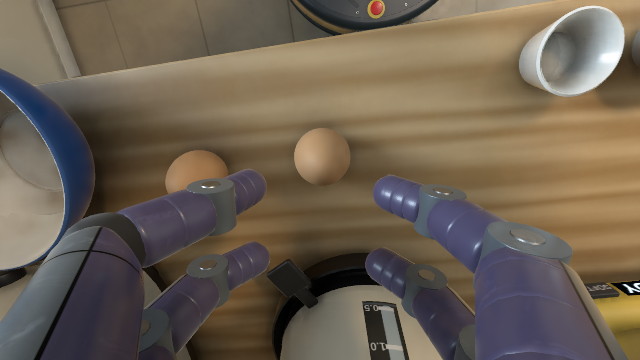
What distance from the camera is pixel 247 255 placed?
0.480 ft

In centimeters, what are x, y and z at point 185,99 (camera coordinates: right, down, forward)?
(-10.9, -6.5, 21.9)

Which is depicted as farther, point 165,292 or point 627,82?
point 627,82

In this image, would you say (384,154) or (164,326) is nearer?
(164,326)

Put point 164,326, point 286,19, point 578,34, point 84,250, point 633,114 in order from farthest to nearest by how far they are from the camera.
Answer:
point 286,19
point 633,114
point 578,34
point 164,326
point 84,250

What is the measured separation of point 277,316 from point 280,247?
66mm

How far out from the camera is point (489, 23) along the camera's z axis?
19.7 cm

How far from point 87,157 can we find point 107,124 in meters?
0.046

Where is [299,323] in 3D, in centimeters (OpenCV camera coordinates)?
(-1.7, 12.1, 22.8)

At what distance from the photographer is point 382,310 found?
20.7 centimetres

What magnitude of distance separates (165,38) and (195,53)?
120mm

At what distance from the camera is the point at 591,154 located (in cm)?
22.4

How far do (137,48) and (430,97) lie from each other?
1.223m

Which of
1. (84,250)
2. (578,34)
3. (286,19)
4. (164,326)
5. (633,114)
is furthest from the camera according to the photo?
(286,19)

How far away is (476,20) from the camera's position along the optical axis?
196 mm

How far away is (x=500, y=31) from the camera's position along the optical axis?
198 mm

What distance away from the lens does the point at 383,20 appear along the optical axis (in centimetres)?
75.9

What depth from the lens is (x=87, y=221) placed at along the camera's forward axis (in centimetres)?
8.0

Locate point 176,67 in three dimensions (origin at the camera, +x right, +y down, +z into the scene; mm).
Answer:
(-112, -88, 212)

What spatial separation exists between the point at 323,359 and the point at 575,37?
0.288m

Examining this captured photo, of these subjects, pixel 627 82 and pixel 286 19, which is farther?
pixel 286 19

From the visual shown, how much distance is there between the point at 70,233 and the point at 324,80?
0.180 metres

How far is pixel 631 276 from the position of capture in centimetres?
26.0
